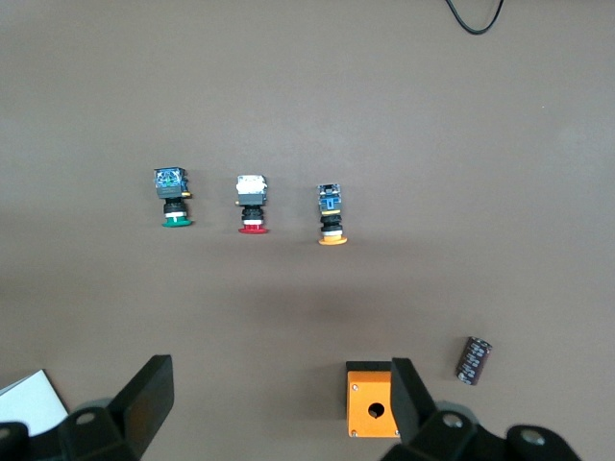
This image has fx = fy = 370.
Q: Range to the spot at (91,53), in cm? Answer in JSON.
A: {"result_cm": 49.9}
Q: Between the spot at (456,36) and the spot at (507,384), what's the distance, in cm? Answer in JSON.
A: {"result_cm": 50.4}
Q: Quick one: depth of the spot at (95,133), in cm? Answer in JSON.
A: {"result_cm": 51.1}
Q: how far the spot at (467,256) from the spot at (334,251)
Report lengths in cm. Answer in JSON.
A: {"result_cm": 19.0}
Q: What's the depth of the spot at (507,384) in this frame, in cm? Answer in JSON.
A: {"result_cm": 55.3}
Q: Using depth, how far is the spot at (91,53) from the spot at (95,133), in cm? Answer in JSON.
A: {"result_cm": 10.6}
